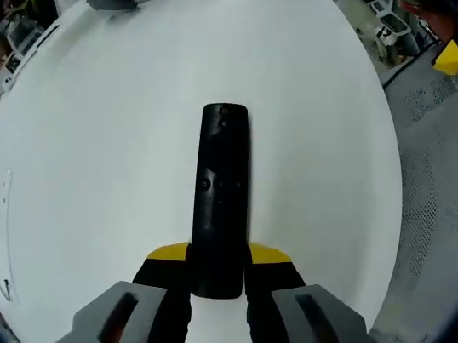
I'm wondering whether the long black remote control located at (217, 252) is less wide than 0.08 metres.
Yes.

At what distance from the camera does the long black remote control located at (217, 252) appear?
About 10.2 centimetres.

